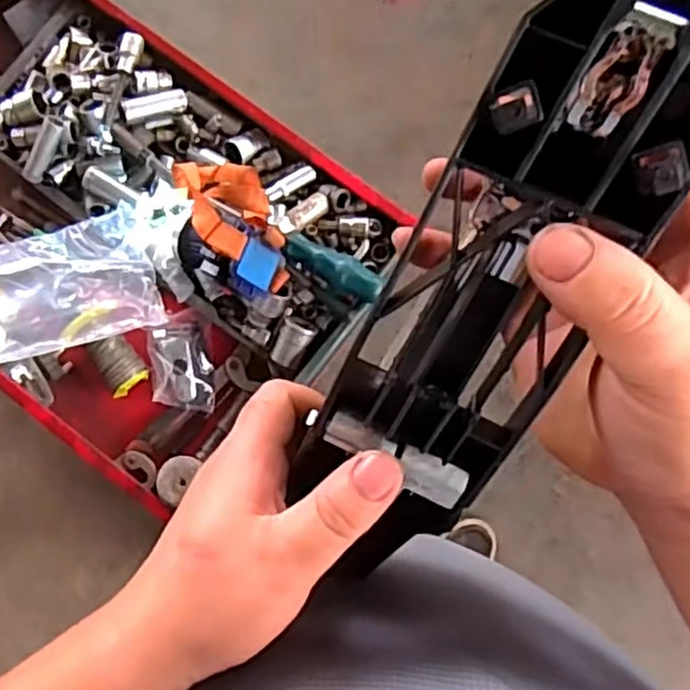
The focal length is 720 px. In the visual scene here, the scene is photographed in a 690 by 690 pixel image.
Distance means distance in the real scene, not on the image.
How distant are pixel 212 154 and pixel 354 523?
1.674 feet

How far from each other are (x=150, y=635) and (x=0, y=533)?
1216 millimetres

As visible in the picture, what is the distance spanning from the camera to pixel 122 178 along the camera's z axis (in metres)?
0.678

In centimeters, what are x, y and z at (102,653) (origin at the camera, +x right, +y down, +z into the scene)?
(-9.8, 12.3, 27.0)

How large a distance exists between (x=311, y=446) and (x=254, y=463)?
0.082 ft

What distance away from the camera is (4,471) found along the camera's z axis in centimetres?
129.5

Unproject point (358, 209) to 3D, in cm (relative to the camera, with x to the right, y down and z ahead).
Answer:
(0.5, -12.7, 70.3)

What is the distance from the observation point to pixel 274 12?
4.999 feet

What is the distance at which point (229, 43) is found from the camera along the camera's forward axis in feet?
4.819

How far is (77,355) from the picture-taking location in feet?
2.203

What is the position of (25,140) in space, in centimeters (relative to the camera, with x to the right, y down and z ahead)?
(-31.4, -20.0, 66.1)

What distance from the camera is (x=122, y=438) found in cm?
66.4

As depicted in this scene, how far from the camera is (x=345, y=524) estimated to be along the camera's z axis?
26.9 centimetres

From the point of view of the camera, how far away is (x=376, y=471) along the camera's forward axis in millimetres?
275

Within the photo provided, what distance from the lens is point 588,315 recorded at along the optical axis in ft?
0.779
